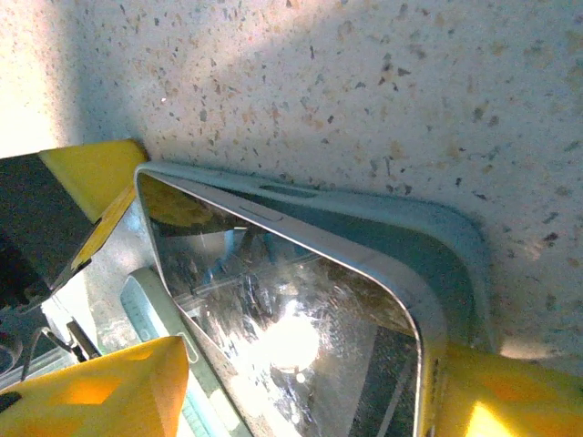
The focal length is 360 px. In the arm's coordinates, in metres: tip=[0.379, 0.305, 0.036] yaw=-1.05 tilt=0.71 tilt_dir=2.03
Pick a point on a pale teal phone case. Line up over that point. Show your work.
Pale teal phone case: pixel (437, 241)
Where the gripper would land: (313, 341)
Offset right in the picture ≈ 0.025 m
Offset up in the picture ≈ 0.035 m
Picture right, in the arm's axes = (cos(yaw), sin(yaw)) = (cos(-1.05), sin(-1.05)) = (0.498, -0.867)
Picture up, in the arm's axes = (-sin(yaw), cos(yaw)) = (0.867, 0.498)
Move = offset right × picture right + offset up × picture up = 0.025 × (0.498, -0.867) + 0.035 × (0.867, 0.498) = (0.043, -0.004) m
New position = tip + move = (0.379, 0.305) + (0.043, -0.004) = (0.422, 0.301) m
Length of the move = √(0.043² + (-0.004)²) = 0.043 m
Lined up to begin with (within 0.02 m)? 0.043 ≥ 0.02, so no
